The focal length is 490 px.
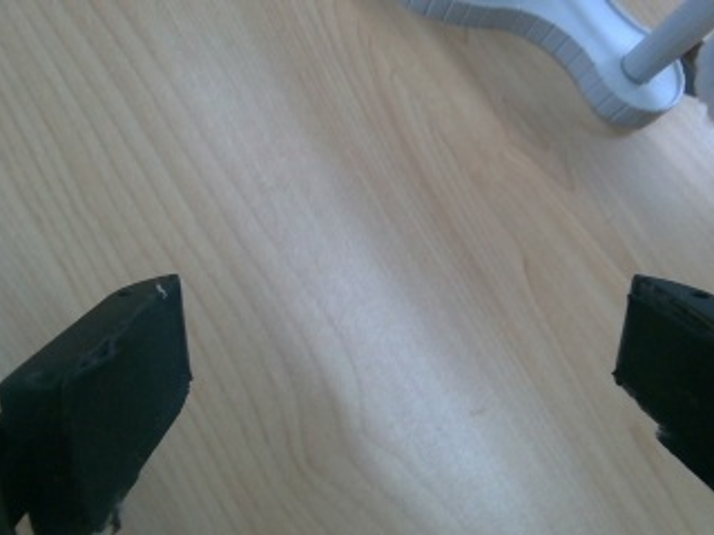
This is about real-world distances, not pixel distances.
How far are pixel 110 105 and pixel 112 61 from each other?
0.023 metres

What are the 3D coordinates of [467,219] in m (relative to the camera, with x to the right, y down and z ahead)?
(0.054, -0.023, 0.235)

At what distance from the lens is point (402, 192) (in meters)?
0.232

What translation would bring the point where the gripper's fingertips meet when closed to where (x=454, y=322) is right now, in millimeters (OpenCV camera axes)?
(35, 18, 107)

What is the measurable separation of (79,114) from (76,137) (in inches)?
0.43

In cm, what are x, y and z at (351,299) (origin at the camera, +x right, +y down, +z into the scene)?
(-0.2, 1.4, 21.2)

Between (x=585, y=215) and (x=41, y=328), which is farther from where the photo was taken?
(x=585, y=215)

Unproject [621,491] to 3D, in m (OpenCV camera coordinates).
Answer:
(0.118, 0.100, 0.215)

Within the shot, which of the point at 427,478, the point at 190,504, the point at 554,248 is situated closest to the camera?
the point at 190,504

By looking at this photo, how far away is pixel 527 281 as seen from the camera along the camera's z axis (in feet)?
0.765

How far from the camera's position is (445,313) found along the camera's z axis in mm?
220

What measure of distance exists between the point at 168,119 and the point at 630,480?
10.41 inches

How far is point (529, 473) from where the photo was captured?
0.208 metres

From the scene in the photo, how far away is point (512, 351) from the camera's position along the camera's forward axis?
22.2cm

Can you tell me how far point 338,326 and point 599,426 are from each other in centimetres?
12.9

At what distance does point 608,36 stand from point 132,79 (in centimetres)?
25.5

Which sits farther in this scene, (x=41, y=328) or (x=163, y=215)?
(x=163, y=215)

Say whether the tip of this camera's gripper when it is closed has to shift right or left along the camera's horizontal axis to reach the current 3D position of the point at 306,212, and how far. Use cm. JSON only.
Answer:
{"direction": "left", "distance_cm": 3.2}

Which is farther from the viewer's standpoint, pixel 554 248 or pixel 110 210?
pixel 554 248

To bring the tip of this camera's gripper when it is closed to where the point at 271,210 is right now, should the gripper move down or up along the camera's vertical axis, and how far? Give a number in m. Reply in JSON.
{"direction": "up", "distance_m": 0.032}

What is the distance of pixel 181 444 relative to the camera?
18.4 centimetres

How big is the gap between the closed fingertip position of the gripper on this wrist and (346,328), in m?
0.099

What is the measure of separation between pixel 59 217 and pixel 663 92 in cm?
31.3

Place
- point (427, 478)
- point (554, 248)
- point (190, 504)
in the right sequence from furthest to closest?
point (554, 248) → point (427, 478) → point (190, 504)

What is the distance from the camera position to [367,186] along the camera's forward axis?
22.9 centimetres

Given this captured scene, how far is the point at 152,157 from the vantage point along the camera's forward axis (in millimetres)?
211

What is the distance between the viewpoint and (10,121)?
0.665 feet
